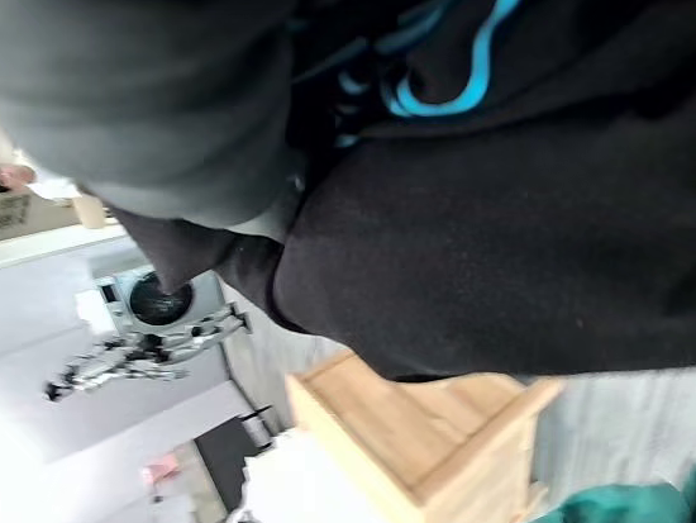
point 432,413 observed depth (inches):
29.4
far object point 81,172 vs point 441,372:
point 441,372
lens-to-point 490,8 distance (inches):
2.8
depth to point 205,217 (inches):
3.4
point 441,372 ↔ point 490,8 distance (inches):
3.0
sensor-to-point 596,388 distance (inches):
28.6
